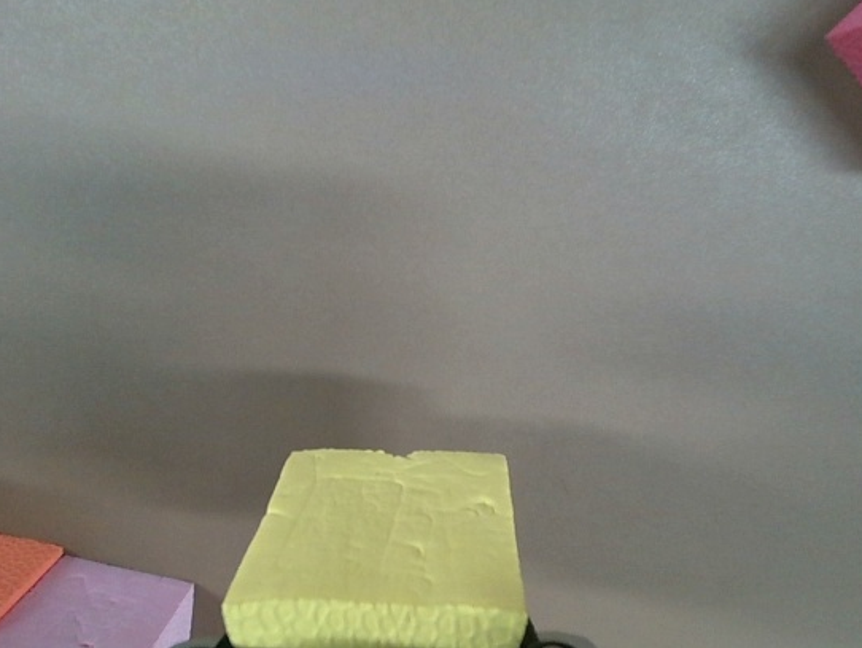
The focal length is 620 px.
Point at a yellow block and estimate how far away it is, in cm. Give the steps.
Location: (374, 608)
Opposite edges: (225, 601), (524, 601)
Size in pixels = 524 − 225 = 299 px
Physical size ≈ 5.5 cm
Depth = focal length × physical size ÷ size in pixels = 620 × 5.5 ÷ 299 = 11.4 cm
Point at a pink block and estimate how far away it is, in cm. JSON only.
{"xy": [110, 616], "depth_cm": 26.0}
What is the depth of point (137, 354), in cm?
25.0
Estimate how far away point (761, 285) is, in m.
0.230
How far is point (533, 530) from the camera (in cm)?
27.1
